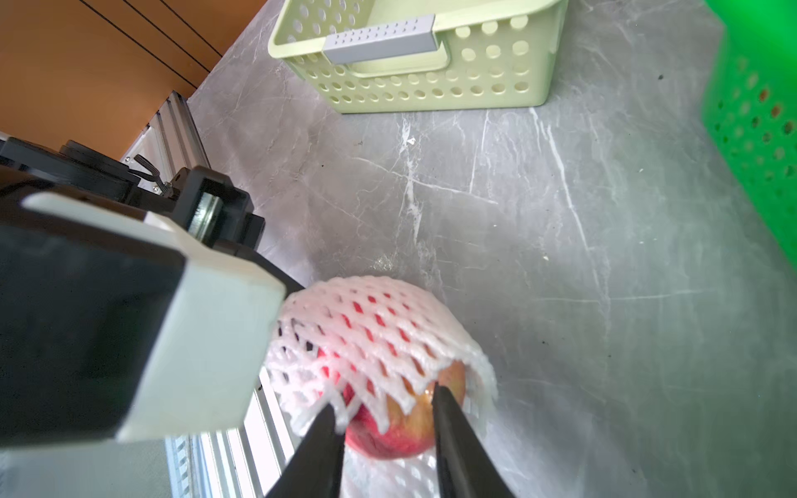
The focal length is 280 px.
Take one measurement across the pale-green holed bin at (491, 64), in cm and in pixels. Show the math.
Real size ≈ 19.3 cm
Edge pixels: (272, 56), (555, 56)
Apparent size = 555 - 272 = 283 px
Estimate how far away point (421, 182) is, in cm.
22.4
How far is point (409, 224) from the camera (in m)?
0.218
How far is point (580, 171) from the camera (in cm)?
17.5
